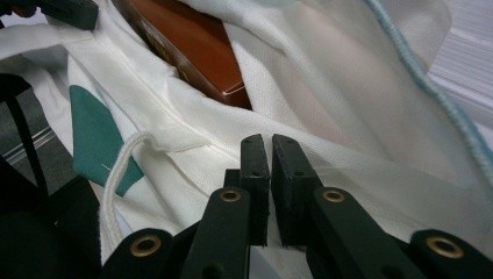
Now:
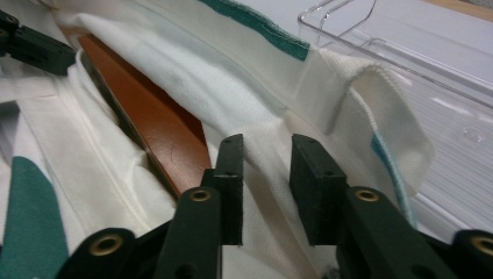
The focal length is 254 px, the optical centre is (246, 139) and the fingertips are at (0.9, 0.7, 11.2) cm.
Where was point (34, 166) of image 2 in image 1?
[86, 92]
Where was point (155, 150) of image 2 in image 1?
[188, 56]
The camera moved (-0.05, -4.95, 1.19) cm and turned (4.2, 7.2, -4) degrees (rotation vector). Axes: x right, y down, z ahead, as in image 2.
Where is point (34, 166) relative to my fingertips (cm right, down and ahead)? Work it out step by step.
Match in image 1: (86, 92)
Lens distortion: small
Corrected for the turn = (86, 92) rotated by (-4.2, -7.2, 4) degrees = (43, 95)
Parallax in y = 95 − 166 = -71 px
Pixels from centre = 95 − 139 = -44 px
Depth = (focal length × move down − pixels from centre × move ahead) ÷ parallax = (254 × (-4.95) − (-44) × 1.19) ÷ (-71) = (-1257.3 − (-52.36)) ÷ (-71) = -1204.94 ÷ (-71) = 17.0 cm
Right of the camera ≈ -14.4 cm
Down from the camera ≈ 1.9 cm
Offset = (right, down, depth) − fingertips = (-14.4, 1.9, 17.0) − (0.9, 0.7, 11.2) = (-15.3, 1.2, 5.8) cm
Between the fingers? no
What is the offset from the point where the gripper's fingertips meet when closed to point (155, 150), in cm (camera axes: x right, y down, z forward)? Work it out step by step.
Match in image 1: (188, 56)
Lens distortion: small
Corrected for the turn = (188, 56) rotated by (-4.2, -7.2, 4) degrees = (160, 69)
Parallax in y = 69 − 150 = -81 px
Pixels from centre = 69 − 139 = -70 px
Depth = (focal length × move down − pixels from centre × move ahead) ÷ parallax = (254 × (-4.95) − (-70) × 1.19) ÷ (-81) = (-1257.3 − (-83.3)) ÷ (-81) = -1174 ÷ (-81) = 14.5 cm
Right of the camera = (x − centre x) × depth ÷ focal length = (155 − 246) × 14.5 ÷ 254 = -5.2 cm
Down from the camera = (y − centre y) × depth ÷ focal length = (150 − 139) × 14.5 ÷ 254 = 0.6 cm
Offset = (right, down, depth) − fingertips = (-5.2, 0.6, 14.5) − (0.9, 0.7, 11.2) = (-6.1, -0.1, 3.3) cm
Between the fingers? no
